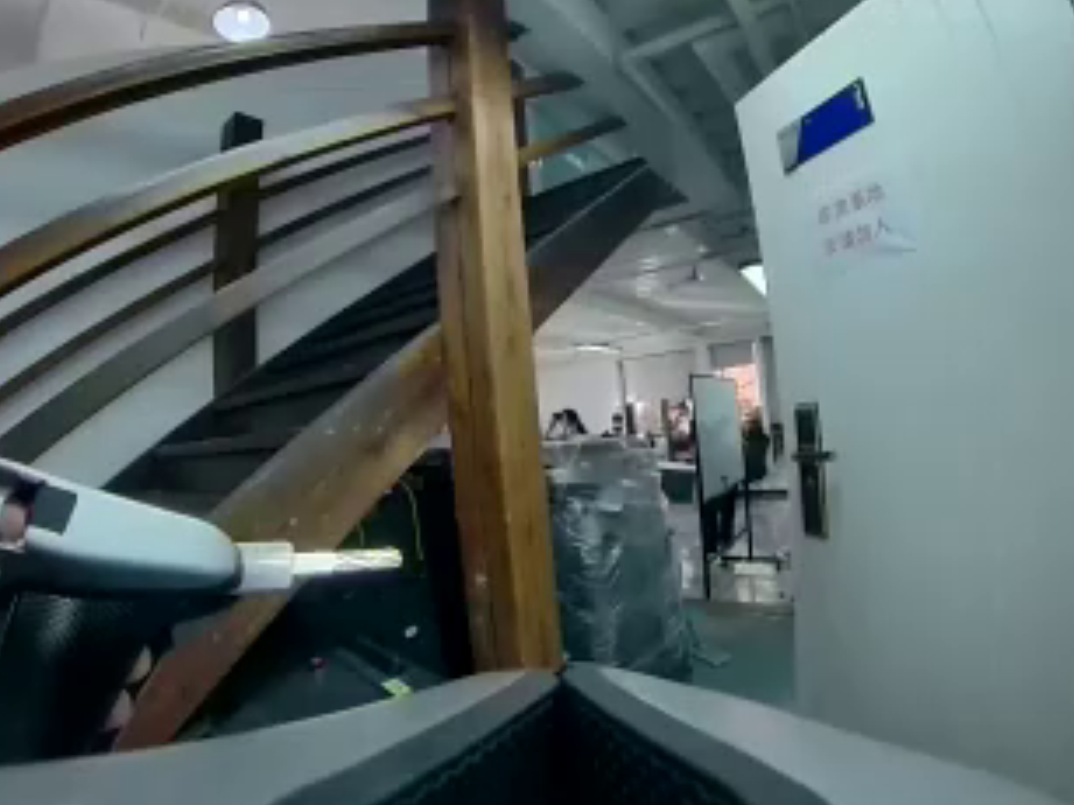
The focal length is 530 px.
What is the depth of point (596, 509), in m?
1.651
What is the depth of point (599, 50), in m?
1.500
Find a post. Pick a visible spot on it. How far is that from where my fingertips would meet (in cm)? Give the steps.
Where the fingertips would meet: at (535, 669), depth ≈ 10.7 cm
Post: at (477, 155), depth ≈ 109.1 cm
Ahead = object depth - fingertip depth = 109.1 - 10.7 = 98.4 cm
Right of the fingertips ≈ -19.4 cm
Down from the fingertips ≈ -64.1 cm
Total distance = sqrt(ahead^2 + right^2 + down^2) = sqrt(98.4^2 + (-19.4)^2 + (-64.1)^2) = 119.0 cm
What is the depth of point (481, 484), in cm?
111.6
